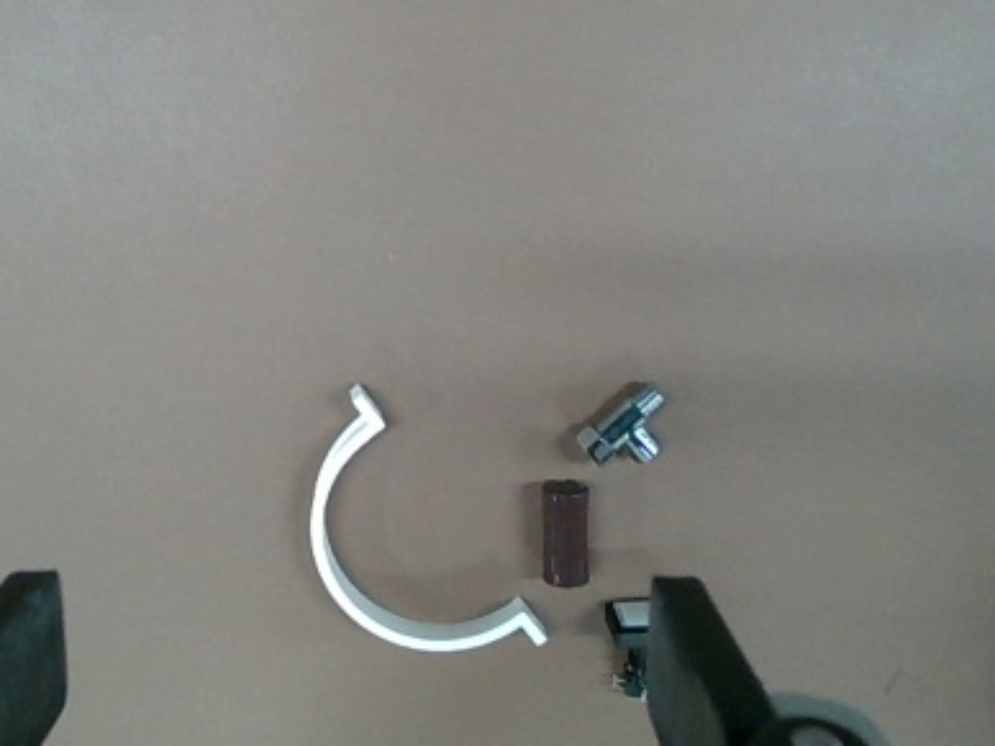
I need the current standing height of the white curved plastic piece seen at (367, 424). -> 18 mm
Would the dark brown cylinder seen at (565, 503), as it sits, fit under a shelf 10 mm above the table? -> no
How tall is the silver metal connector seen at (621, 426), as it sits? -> 17 mm
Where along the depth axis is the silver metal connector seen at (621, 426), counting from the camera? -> 617 mm
